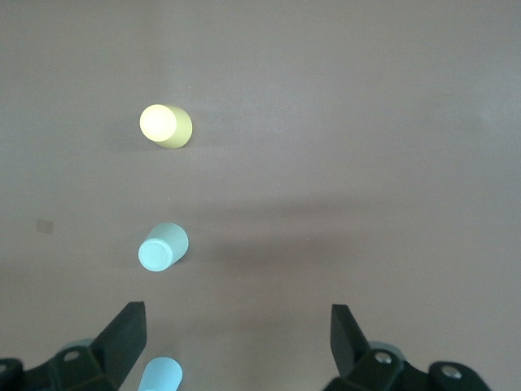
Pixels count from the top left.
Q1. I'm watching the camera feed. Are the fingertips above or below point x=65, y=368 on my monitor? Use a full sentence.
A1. The fingertips appear above point x=65, y=368 in the picture.

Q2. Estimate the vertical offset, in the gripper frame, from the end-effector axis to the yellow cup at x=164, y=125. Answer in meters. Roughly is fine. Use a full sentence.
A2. In gripper coordinates, the vertical correction needed to align with the yellow cup at x=164, y=125 is 0.13 meters up.

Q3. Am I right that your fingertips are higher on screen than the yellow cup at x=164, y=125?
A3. No.

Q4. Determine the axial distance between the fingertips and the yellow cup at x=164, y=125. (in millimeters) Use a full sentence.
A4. Ignoring sideways offset, the yellow cup at x=164, y=125 is ahead of the fingertips along the tool axis by 335 millimeters.

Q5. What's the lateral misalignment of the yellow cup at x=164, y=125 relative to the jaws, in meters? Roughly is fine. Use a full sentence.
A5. In the left-right direction, the yellow cup at x=164, y=125 is displaced from the claw by 0.14 meters to the left.

